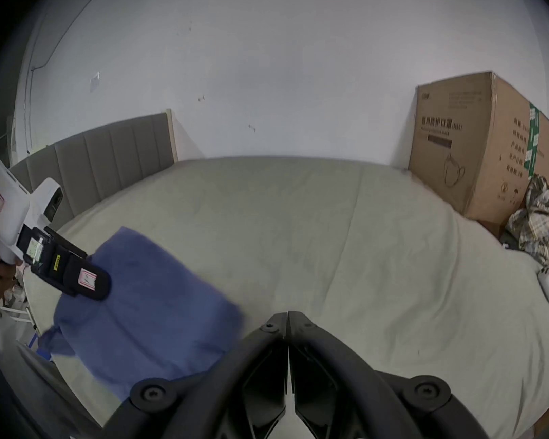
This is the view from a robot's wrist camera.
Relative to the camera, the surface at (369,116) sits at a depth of 86 cm.
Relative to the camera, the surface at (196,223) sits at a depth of 42 cm.
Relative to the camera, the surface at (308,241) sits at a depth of 34 cm.
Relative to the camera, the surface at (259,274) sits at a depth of 28 cm.
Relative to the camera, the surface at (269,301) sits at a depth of 23 cm.
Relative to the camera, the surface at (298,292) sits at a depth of 24 cm.
